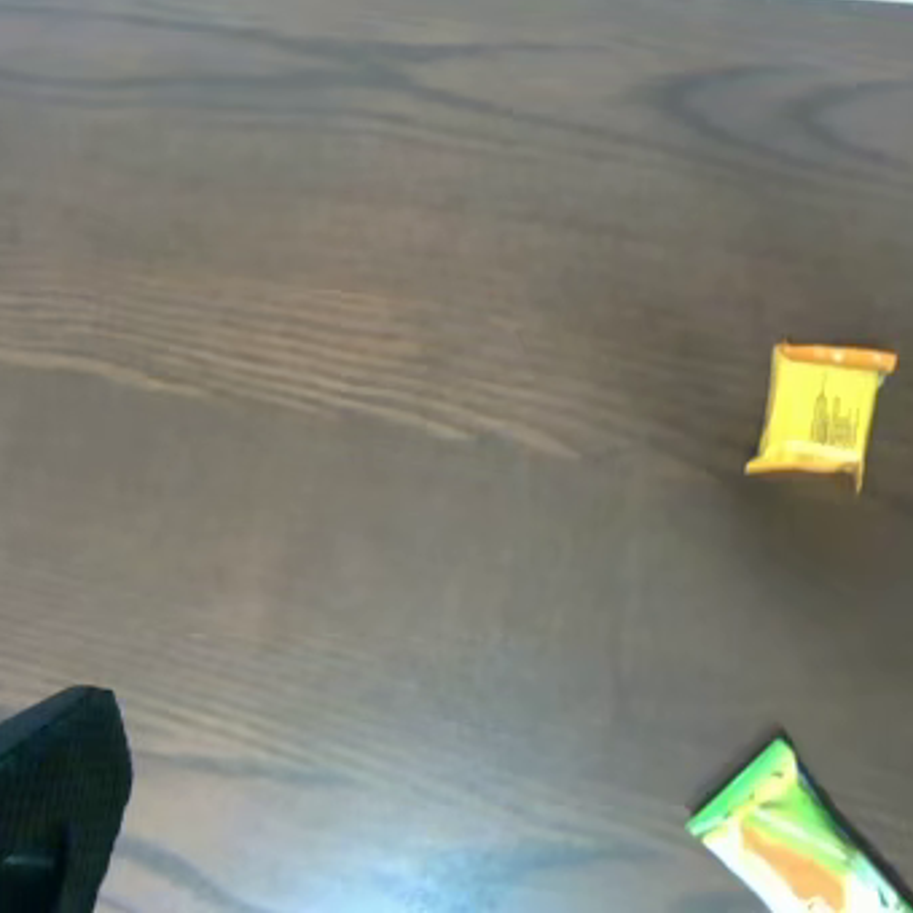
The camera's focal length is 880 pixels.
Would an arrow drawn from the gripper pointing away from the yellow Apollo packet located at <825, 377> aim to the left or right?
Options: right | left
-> left
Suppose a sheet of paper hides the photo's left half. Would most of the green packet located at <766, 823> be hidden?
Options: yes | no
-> no
